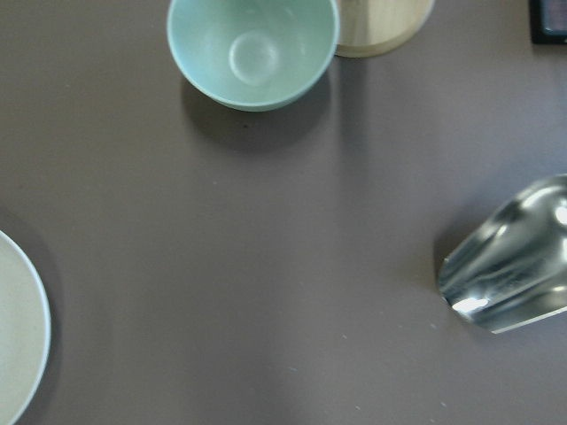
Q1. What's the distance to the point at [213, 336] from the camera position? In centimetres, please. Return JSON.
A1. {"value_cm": 35.0}

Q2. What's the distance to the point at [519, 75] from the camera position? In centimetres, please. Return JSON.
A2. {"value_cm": 36.8}

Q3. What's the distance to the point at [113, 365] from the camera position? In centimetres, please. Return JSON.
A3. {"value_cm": 34.9}

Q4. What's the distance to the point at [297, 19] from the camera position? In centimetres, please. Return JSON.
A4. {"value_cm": 35.9}

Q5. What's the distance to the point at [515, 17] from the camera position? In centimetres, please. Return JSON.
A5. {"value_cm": 37.4}

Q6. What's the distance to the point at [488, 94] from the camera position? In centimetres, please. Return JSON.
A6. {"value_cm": 36.7}

